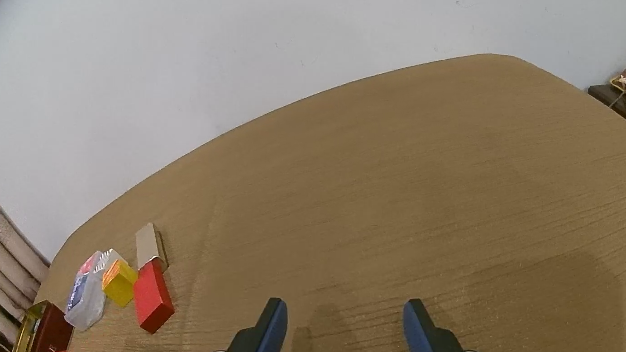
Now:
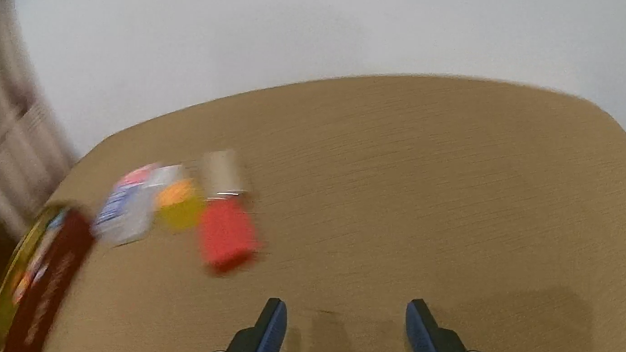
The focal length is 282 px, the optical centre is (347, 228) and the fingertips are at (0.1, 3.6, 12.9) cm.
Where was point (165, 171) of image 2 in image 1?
[106, 255]
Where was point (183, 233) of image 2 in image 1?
[129, 306]
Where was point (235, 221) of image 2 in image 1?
[153, 285]
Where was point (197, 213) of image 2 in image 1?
[131, 285]
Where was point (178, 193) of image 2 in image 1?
[116, 272]
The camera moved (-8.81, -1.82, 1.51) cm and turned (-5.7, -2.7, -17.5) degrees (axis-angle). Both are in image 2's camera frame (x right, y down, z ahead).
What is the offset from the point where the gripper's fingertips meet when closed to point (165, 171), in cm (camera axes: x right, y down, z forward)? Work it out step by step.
Match in image 1: (106, 255)
Lens distortion: too large to triangulate
Depth: about 24.5 cm
Right of the camera: about -19.0 cm
Down from the camera: about -6.0 cm
From the fingertips = (right, down, depth) - fingertips = (-19.0, -6.0, 24.5) - (0.1, 3.6, 12.9) = (-19.1, -9.6, 11.6) cm
Between the fingers? no
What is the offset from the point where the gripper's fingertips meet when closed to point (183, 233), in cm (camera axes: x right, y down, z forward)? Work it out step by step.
Match in image 1: (129, 306)
Lens distortion: too large to triangulate
Depth: about 22.6 cm
Right of the camera: about -15.0 cm
Down from the camera: about 0.5 cm
From the fingertips = (right, down, depth) - fingertips = (-15.0, 0.5, 22.6) - (0.1, 3.6, 12.9) = (-15.1, -3.1, 9.7) cm
Between the fingers? no
